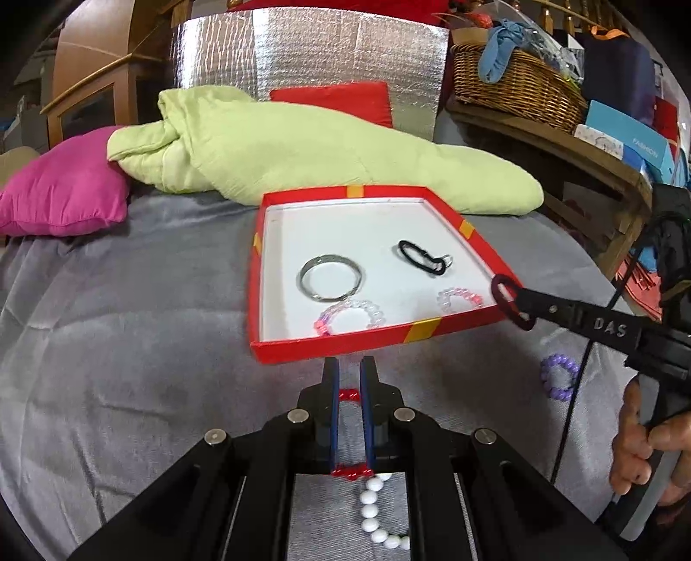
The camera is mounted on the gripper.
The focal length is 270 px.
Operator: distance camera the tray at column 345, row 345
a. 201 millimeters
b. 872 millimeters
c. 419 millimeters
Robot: a. 201 millimeters
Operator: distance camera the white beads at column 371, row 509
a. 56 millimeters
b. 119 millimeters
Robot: b. 119 millimeters
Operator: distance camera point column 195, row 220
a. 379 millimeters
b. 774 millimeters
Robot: a. 379 millimeters
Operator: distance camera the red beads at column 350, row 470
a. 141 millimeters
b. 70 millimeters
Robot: a. 141 millimeters
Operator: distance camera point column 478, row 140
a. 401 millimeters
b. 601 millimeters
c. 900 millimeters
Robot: c. 900 millimeters
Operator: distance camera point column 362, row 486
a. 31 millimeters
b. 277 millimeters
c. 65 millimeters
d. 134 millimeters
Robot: d. 134 millimeters
